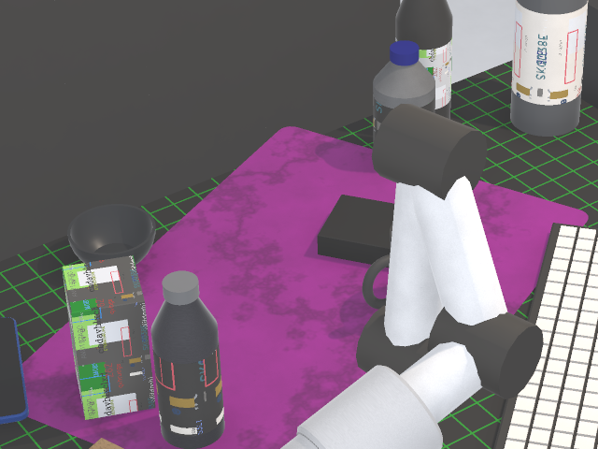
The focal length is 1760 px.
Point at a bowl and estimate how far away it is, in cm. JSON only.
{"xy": [112, 233], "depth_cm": 177.6}
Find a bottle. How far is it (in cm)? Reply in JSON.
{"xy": [187, 366], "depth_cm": 147.3}
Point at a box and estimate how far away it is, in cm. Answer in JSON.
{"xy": [109, 337], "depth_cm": 151.6}
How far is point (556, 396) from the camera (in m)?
1.544
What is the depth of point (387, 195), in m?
1.836
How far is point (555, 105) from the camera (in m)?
1.897
